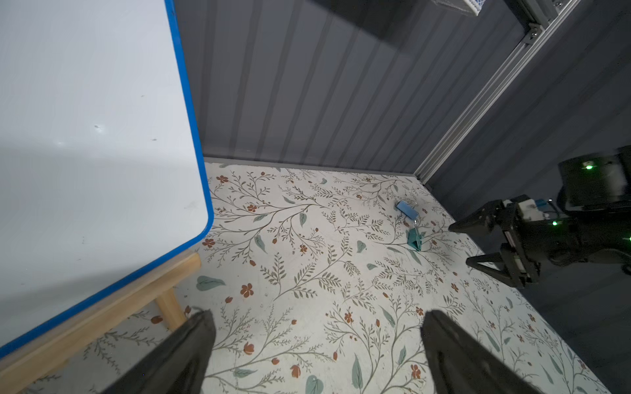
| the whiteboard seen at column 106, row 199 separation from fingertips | 14.9 cm |
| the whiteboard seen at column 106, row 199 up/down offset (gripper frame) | up: 2.3 cm |
